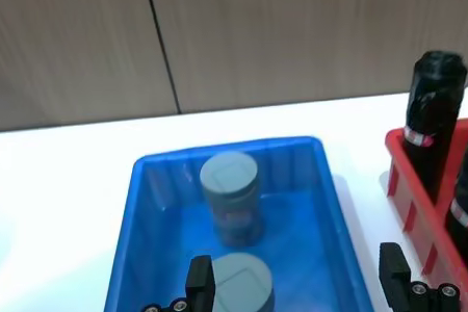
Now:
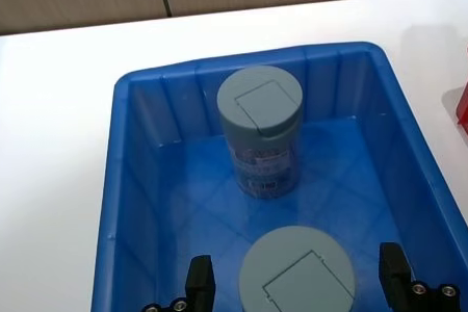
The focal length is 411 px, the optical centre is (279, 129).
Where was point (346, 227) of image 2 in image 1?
[294, 271]
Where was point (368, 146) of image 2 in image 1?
[316, 212]
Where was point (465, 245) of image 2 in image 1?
[353, 271]
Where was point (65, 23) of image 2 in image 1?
[100, 118]
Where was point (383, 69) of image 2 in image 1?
[319, 154]
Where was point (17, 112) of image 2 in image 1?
[60, 183]
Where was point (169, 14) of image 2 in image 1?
[179, 111]
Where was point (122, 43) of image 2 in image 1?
[141, 133]
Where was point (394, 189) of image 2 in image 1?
[327, 242]
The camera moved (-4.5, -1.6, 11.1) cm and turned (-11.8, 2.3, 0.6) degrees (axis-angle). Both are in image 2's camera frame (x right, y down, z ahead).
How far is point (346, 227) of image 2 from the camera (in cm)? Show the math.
Same point in image 1: (294, 271)
Lens distortion: small
With the camera's turn undone = (294, 271) rotated by (11.8, -2.3, -0.6) degrees = (278, 181)
Disparity in x = 278 - 346 = -68 px
Pixels from centre = 278 - 279 = -1 px
Depth = (focal length * move right - pixels from centre * move ahead) / disparity = (411 * (-4.5) - (-1) * 11.1) / (-68) = (-1849.5 - (-11.1)) / (-68) = -1838.4 / (-68) = 27.0 cm
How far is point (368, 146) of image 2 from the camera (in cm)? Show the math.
Same point in image 1: (316, 212)
Lens distortion: small
With the camera's turn undone = (316, 212) rotated by (11.8, -2.3, -0.6) degrees = (299, 126)
Disparity in x = 299 - 368 = -69 px
Pixels from centre = 299 - 279 = 20 px
Depth = (focal length * move right - pixels from centre * move ahead) / disparity = (411 * (-4.5) - 20 * 11.1) / (-69) = (-1849.5 - 222) / (-69) = -2071.5 / (-69) = 30.0 cm
